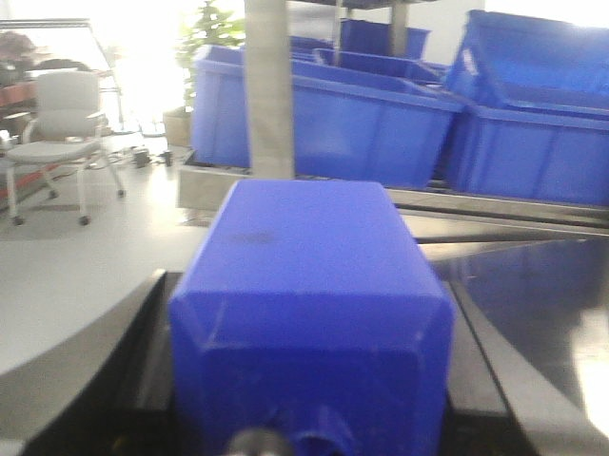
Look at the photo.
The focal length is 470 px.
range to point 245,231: 0.095 m.
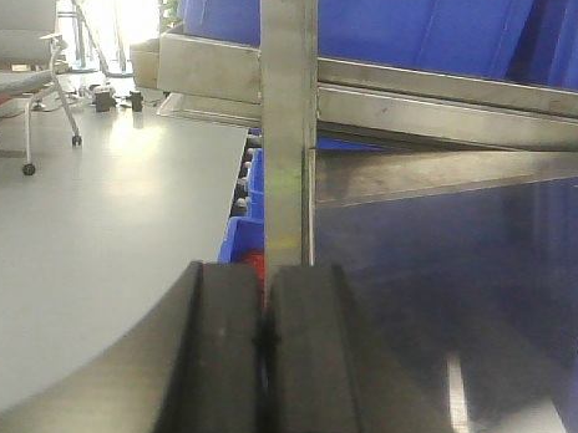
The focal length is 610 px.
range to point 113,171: 2.572 m.
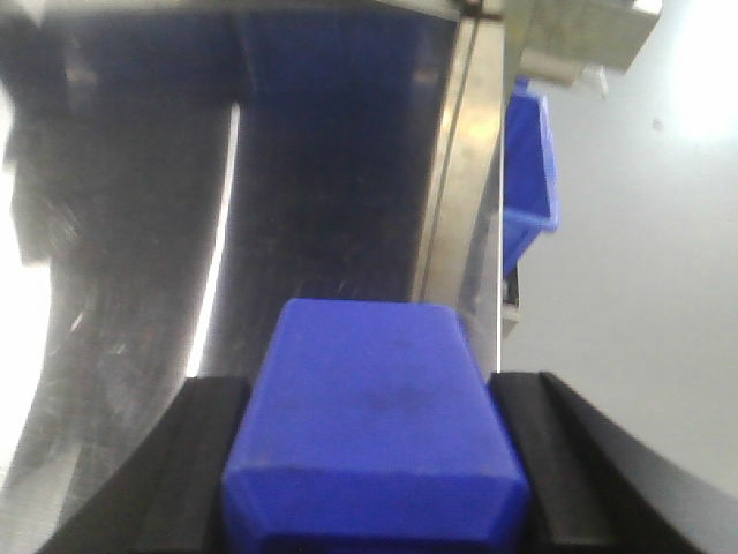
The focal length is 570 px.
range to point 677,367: 1.292 m.
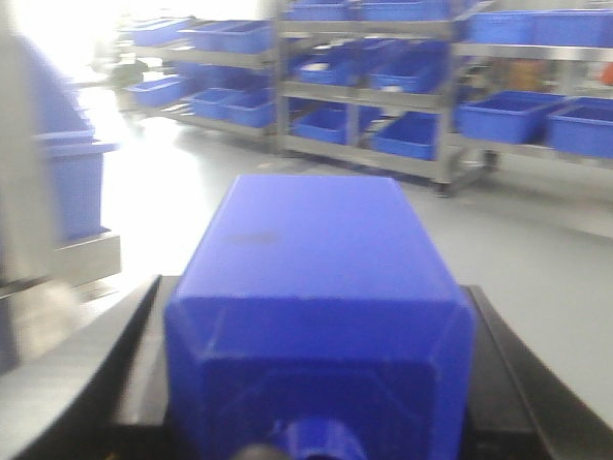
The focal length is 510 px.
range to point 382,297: 0.079 m.
